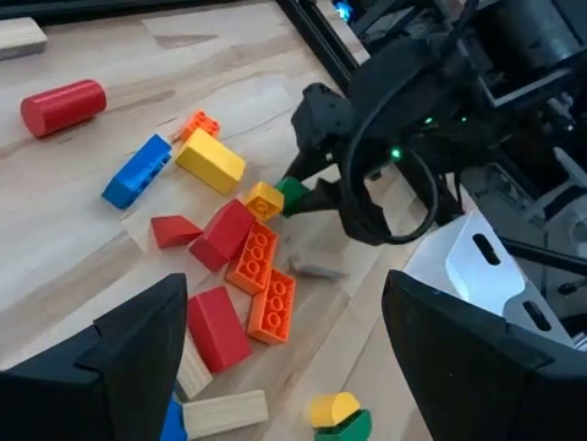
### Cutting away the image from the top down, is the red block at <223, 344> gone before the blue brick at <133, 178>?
no

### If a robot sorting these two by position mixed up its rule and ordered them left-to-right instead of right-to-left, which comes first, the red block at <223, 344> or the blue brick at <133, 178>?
the blue brick

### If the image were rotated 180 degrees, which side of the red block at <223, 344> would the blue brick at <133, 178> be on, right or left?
right

